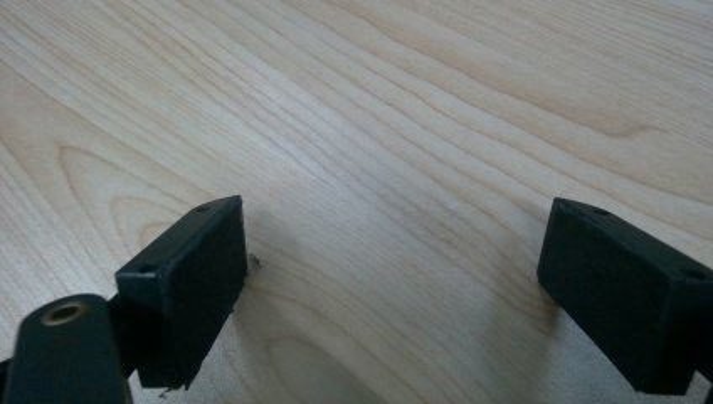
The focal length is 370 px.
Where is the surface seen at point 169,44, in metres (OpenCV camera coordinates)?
(-0.075, -0.063, 0.145)

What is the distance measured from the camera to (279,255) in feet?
0.350

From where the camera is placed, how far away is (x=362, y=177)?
11.7cm

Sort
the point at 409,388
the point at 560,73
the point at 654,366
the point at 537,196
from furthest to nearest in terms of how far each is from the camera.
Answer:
the point at 560,73
the point at 537,196
the point at 409,388
the point at 654,366

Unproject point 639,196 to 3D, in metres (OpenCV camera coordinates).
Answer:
(0.090, -0.002, 0.114)

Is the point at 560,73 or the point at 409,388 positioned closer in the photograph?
the point at 409,388

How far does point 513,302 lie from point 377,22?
118 mm

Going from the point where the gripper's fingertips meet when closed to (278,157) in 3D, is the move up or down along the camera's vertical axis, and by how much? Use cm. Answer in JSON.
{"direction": "up", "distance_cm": 2.1}

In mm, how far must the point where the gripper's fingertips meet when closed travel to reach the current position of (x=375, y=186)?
12

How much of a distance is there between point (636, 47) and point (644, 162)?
0.182ft

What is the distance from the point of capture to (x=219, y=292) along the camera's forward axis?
78mm

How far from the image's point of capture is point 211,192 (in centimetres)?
11.5

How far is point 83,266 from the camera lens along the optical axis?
0.106 m

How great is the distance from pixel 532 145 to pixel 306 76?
84 mm

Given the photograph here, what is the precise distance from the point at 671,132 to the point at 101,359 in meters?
0.168

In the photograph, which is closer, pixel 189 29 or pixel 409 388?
pixel 409 388

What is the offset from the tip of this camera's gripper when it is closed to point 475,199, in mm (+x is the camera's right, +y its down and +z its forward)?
(28, -7, 2)

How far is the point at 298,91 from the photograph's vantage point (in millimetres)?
133

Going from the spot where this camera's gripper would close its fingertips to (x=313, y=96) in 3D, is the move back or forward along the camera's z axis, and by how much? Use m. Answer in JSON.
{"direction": "forward", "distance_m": 0.020}

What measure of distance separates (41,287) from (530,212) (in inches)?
5.71

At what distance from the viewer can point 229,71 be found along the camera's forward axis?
138 millimetres

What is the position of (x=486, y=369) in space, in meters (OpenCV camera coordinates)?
(0.034, 0.044, 0.094)

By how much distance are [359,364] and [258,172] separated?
6.6 cm

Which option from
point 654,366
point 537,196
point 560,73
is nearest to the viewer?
point 654,366

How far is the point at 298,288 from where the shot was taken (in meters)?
0.103

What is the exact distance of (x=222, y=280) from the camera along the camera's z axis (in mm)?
79

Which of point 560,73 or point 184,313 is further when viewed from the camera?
point 560,73
